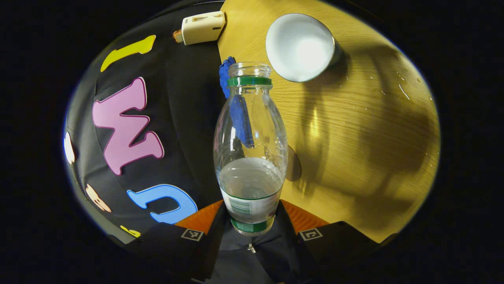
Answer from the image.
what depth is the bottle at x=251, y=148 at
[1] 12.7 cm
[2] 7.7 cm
2
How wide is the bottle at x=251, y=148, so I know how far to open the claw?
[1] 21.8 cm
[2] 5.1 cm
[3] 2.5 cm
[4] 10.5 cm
2
